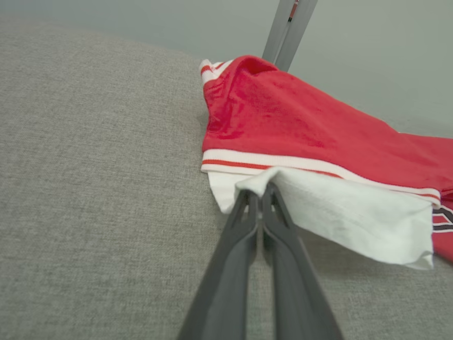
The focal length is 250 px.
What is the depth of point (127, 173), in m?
0.15
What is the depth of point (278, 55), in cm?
61.7
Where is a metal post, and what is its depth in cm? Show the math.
Location: (288, 30)
Endpoints: (272, 24), (302, 36)
Size in the image = sqrt((302 - 272)^2 + (36 - 24)^2) = 32 px
Actual size: about 7.8 cm
Distance from the camera = focal length * actual size / size in the image = 250 * 7.8 / 32 = 60.9 cm
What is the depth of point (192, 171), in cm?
16.9
